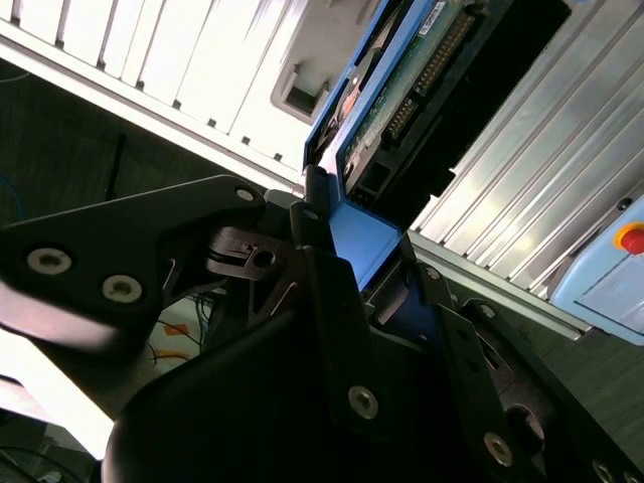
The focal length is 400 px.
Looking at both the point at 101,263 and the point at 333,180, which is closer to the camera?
the point at 101,263

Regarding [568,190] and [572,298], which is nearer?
[568,190]

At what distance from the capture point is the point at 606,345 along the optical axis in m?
1.801

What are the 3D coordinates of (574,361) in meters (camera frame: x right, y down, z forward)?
(1.187, 0.576, 1.851)

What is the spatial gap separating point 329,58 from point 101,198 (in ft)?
4.026

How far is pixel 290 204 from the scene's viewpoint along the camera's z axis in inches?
4.83

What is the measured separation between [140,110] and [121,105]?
0.75 inches

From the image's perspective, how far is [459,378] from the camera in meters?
0.085

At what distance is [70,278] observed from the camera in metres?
0.067

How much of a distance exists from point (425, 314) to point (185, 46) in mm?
385

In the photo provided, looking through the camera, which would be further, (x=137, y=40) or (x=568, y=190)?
(x=568, y=190)

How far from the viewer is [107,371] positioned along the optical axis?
0.069 m

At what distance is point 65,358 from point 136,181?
1.391 m

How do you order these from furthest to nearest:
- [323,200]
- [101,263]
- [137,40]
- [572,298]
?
[572,298]
[137,40]
[323,200]
[101,263]

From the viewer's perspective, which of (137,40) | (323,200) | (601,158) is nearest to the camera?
(323,200)

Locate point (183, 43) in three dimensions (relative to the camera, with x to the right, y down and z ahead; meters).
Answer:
(-0.135, -0.192, 0.388)

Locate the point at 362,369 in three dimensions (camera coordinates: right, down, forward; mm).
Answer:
(8, 24, 74)

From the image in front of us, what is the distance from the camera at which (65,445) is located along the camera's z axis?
70.11 inches

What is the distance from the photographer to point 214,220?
0.098m

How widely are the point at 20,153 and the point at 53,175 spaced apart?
0.111 meters

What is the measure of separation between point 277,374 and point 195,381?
0.015 metres

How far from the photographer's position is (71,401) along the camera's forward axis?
6.6 cm

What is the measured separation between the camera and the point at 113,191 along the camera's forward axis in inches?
51.08
